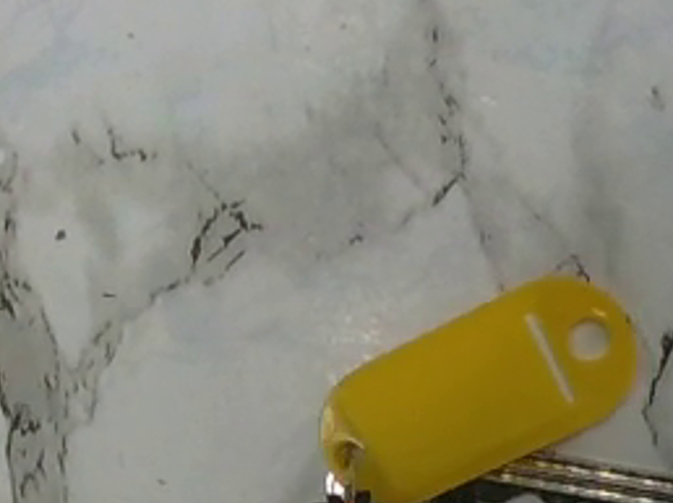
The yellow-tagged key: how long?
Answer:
4.9cm
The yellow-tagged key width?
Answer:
2.1cm
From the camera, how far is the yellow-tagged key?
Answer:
14.5cm
